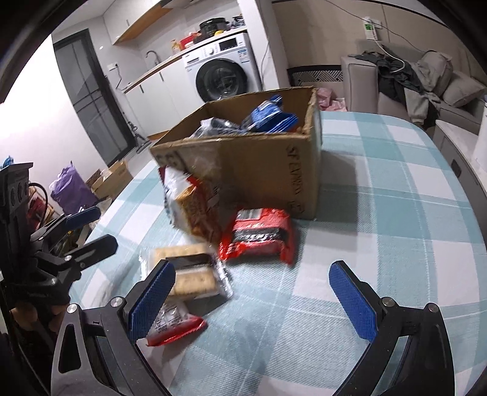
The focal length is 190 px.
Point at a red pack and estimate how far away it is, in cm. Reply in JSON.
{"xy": [257, 231], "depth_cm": 18.6}
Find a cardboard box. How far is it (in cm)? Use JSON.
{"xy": [114, 185], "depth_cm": 115.4}
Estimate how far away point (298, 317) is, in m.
0.146
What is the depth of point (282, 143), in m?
0.149
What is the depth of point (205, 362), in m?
0.131
